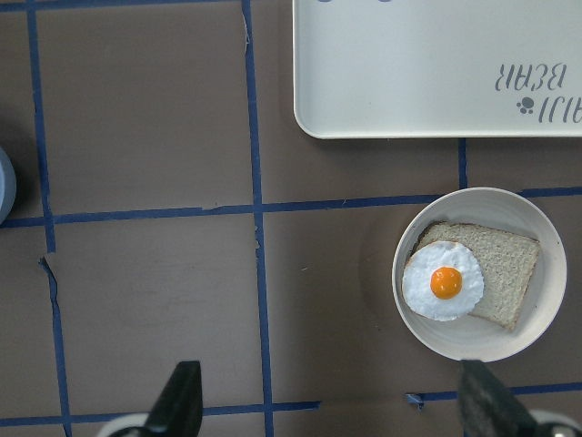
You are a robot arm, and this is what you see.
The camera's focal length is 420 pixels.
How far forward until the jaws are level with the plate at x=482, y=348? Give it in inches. 12.5 inches
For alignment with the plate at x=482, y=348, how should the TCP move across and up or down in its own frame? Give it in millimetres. 207 millimetres right, 126 millimetres down
